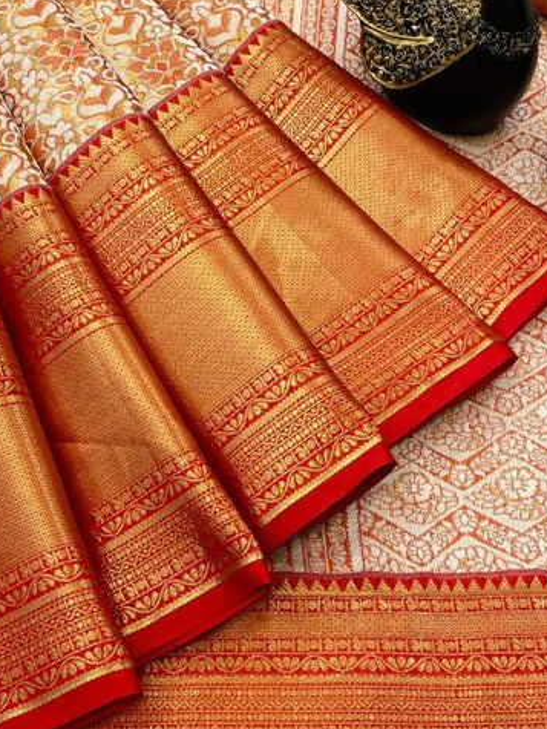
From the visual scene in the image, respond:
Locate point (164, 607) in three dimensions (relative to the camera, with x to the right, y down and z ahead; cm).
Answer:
(-10, 22, 101)

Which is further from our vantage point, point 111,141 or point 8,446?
point 111,141

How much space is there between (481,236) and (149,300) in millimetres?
380

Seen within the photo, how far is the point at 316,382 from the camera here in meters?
1.09

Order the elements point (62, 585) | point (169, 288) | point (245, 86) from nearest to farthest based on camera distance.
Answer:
point (62, 585), point (169, 288), point (245, 86)

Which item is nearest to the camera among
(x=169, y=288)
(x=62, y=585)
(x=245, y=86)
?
(x=62, y=585)

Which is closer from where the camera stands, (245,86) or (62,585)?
(62,585)

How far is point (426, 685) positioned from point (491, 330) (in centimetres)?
37

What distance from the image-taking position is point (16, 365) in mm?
1087

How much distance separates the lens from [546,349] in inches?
49.7

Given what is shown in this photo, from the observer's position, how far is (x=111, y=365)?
1085 millimetres

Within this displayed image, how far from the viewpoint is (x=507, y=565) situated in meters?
1.10

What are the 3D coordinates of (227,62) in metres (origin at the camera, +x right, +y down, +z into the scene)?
(-0.06, -0.37, 1.40)

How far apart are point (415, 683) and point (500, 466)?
26 centimetres

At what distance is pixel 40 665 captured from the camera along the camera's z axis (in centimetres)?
96

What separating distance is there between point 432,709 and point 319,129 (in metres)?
0.69

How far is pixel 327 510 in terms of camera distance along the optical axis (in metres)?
1.05

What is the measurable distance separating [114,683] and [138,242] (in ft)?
1.52

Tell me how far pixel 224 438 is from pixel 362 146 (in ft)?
1.43

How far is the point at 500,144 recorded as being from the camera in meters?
1.44

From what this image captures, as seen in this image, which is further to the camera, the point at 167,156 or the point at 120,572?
the point at 167,156

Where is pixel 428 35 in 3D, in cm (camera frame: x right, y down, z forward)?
(18, -37, 131)

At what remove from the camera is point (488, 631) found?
1.06 metres
